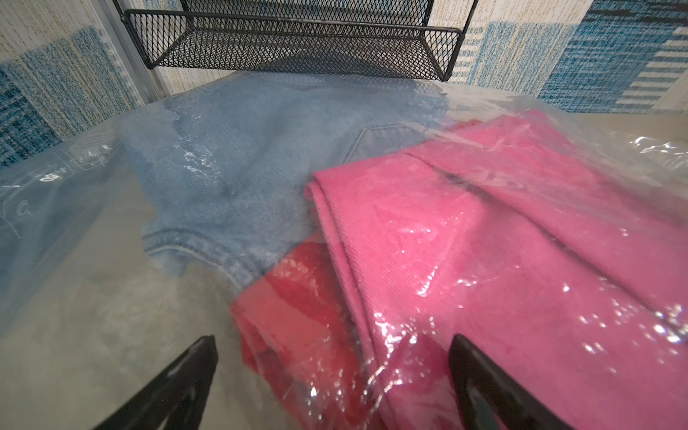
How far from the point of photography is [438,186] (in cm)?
13.3

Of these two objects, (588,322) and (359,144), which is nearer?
(588,322)

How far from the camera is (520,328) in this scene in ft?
0.30

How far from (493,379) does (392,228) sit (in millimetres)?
62

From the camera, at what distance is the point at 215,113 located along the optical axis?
200mm

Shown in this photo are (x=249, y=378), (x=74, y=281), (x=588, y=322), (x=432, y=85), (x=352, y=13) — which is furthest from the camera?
(x=352, y=13)

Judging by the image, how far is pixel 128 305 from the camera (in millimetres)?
177

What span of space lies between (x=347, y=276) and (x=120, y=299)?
0.614 ft

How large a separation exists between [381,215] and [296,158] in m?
0.08

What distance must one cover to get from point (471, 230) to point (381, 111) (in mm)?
140

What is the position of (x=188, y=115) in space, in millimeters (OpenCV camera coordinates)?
(-125, -74, 201)

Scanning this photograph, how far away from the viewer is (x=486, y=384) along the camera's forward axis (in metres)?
0.07

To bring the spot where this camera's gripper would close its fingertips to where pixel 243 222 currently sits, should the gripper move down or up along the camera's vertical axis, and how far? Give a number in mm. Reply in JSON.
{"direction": "up", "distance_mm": 44}

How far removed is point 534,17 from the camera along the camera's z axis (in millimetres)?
328

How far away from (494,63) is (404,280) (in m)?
0.41

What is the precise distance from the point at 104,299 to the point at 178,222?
113 mm

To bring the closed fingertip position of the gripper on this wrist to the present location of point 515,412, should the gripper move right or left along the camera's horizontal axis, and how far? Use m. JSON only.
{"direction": "right", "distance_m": 0.044}

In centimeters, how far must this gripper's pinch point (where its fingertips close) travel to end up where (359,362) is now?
1.0

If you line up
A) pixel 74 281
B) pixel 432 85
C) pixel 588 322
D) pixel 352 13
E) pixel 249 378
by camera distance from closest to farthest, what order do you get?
pixel 588 322 < pixel 249 378 < pixel 74 281 < pixel 432 85 < pixel 352 13

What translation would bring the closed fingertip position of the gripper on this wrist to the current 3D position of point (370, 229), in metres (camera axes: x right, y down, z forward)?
(0.015, -0.042, 0.018)

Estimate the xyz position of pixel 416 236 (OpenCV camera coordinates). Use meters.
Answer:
(0.037, 0.011, 0.112)

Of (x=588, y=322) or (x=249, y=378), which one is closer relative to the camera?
(x=588, y=322)

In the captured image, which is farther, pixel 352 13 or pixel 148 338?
pixel 352 13

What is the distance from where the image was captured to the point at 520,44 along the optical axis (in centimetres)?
35.0

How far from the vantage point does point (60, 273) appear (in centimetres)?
19.1

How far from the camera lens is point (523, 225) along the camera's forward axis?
11.3 cm

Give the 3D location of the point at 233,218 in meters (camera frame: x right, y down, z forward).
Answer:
(-0.060, 0.005, 0.140)
